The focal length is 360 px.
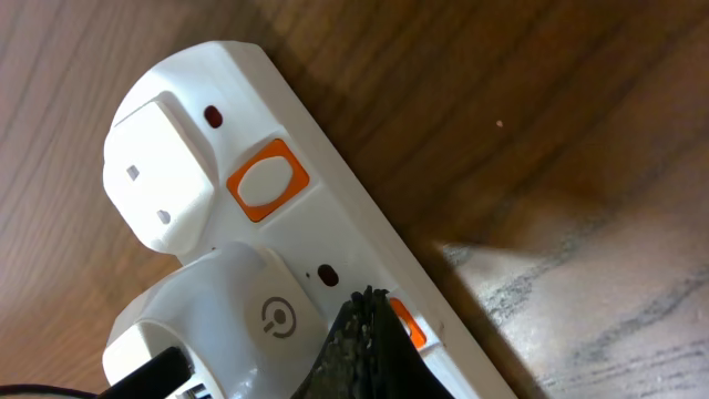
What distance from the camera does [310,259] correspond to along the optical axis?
0.328ft

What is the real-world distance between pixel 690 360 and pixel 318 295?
0.096 meters

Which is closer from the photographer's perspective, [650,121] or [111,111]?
[650,121]

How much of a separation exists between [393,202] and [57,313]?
274 millimetres

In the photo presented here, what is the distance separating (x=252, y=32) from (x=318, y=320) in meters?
0.092

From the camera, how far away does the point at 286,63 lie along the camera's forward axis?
115 millimetres

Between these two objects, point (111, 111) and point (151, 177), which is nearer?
point (151, 177)

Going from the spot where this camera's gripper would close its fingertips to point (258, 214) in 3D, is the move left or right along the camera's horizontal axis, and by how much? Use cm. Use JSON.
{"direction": "left", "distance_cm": 2.6}

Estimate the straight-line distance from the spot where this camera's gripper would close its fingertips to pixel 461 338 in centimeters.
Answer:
3.6

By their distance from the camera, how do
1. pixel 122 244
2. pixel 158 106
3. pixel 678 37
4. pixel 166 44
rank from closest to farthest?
pixel 678 37
pixel 158 106
pixel 166 44
pixel 122 244

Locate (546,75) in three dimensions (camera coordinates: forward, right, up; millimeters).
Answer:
(86, 47, 29)

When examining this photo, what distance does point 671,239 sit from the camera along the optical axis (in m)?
0.085

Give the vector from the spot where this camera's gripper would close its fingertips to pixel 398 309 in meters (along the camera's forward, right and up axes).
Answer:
(0.005, 0.013, 0.004)

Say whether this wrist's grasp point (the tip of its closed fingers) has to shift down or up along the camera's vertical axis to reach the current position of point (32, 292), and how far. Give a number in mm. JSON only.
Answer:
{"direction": "down", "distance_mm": 34}

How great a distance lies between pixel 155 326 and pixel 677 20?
128 mm

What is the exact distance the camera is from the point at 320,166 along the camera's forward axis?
10.1 centimetres

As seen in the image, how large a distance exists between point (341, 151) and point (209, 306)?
0.198 ft

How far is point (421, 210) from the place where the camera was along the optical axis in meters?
0.110

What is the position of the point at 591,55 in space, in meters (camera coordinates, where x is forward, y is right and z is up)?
(0.081, 0.055, 0.032)

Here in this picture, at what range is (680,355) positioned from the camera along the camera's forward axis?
9.0cm

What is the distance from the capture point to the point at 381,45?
101 mm

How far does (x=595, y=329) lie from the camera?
3.84 inches

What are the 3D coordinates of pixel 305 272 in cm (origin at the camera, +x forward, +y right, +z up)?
(10.0, -1.3, -2.1)

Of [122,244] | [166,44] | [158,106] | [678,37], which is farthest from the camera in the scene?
[122,244]

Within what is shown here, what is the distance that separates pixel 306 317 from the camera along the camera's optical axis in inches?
3.50

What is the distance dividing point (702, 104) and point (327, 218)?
0.289ft
